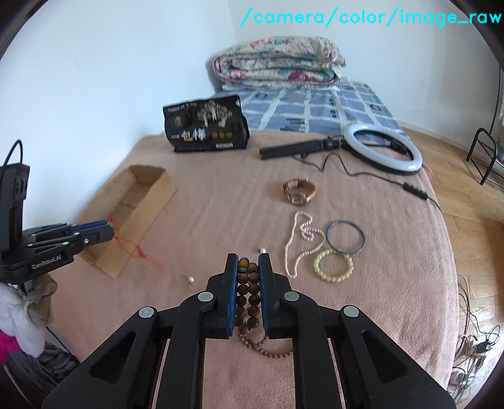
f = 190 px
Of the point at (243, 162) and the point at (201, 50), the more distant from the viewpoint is the point at (201, 50).
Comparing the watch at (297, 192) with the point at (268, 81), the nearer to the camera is the watch at (297, 192).
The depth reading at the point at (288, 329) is 6.0 centimetres.
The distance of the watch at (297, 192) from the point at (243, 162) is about 17.1 centimetres.
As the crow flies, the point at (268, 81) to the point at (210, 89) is 35.5 centimetres.
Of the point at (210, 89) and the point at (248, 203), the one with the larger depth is the point at (210, 89).
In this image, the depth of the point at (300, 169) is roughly 42.0 centimetres.
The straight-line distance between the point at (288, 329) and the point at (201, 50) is 126.8 centimetres.
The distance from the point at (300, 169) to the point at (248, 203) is 14.8 centimetres.
